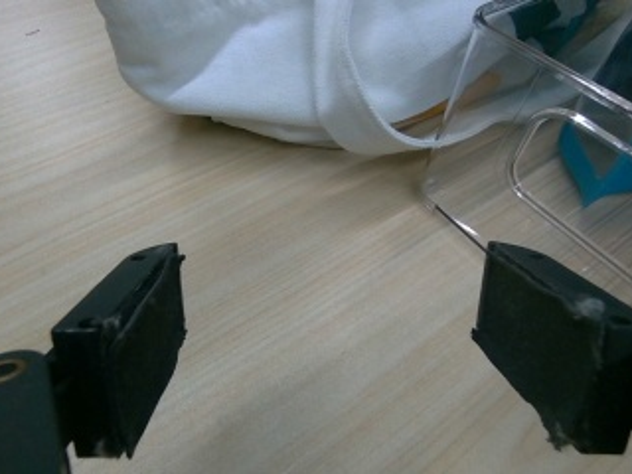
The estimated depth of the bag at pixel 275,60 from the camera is 183 mm.
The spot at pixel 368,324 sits 155 mm from the camera.
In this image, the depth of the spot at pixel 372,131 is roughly 172 mm.
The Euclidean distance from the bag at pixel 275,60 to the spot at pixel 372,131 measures 53 mm.
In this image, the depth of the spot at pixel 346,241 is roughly 177 mm.
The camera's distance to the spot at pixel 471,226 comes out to 184 mm.
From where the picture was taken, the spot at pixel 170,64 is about 177 mm away.
